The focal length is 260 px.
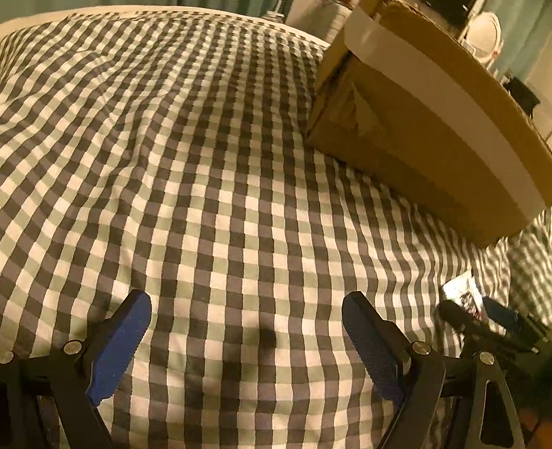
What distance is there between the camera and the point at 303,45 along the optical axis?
349 millimetres

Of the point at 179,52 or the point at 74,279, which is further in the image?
the point at 179,52

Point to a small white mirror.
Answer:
(483, 34)

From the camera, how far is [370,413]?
0.13m

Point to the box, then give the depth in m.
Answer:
(428,128), 0.161 m

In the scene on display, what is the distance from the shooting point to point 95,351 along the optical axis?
61 mm

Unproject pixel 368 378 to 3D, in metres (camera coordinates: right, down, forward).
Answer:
(0.061, 0.095, 0.139)

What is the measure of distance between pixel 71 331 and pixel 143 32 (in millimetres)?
350

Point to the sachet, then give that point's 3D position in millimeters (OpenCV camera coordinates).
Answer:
[460, 288], at (180, 60, 204)

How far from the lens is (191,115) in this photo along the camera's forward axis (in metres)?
0.21

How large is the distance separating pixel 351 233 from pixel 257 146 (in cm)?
10.2

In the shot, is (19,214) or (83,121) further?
(83,121)

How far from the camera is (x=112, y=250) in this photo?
129mm

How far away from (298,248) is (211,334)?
7.9 centimetres

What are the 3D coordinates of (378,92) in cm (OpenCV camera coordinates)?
(7.1, -8.7, 15.3)

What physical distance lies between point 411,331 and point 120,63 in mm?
384

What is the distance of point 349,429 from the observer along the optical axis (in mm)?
119

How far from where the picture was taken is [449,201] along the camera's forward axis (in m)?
0.21

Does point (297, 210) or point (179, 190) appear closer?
point (179, 190)

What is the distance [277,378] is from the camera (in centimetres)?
12.5
